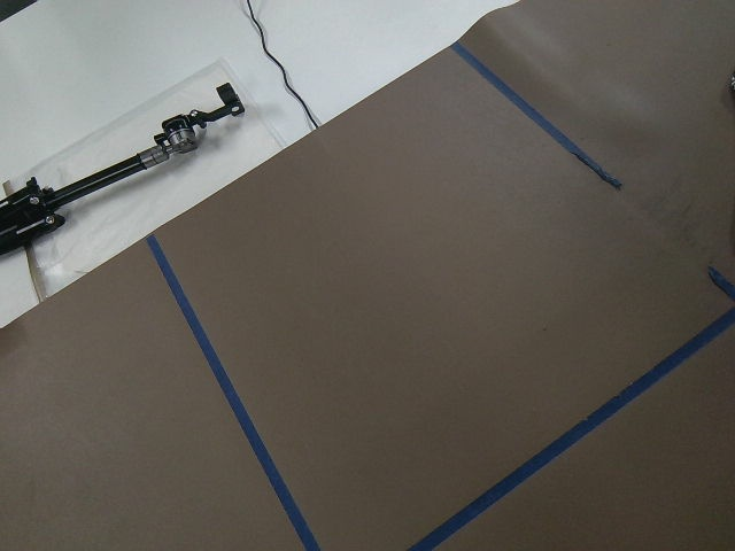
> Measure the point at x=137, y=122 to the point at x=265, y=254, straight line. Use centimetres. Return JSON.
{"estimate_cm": 39.7}
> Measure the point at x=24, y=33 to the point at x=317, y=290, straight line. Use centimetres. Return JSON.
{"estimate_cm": 80.5}
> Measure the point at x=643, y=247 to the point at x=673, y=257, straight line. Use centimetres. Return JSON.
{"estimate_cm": 2.5}
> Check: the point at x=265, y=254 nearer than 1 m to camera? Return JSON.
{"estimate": true}
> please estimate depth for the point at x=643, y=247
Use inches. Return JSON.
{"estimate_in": 18.7}
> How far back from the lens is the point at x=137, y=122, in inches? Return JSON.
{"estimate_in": 30.9}
